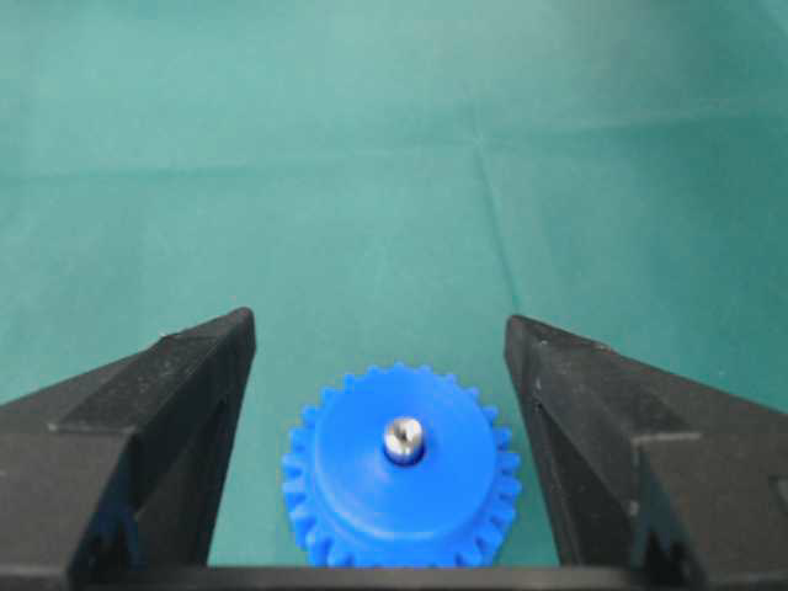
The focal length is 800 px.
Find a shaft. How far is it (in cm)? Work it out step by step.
Pixel: (405, 434)
Endpoints: (404, 418), (404, 467)
Size in the image = 467 - 418 = 49 px
True size ~ 1.5 cm
Distance = focal length * true size / size in the image = 800 * 1.5 / 49 = 24.5 cm
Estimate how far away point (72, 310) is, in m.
0.33
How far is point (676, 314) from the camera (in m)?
0.34
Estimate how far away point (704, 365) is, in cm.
32.6
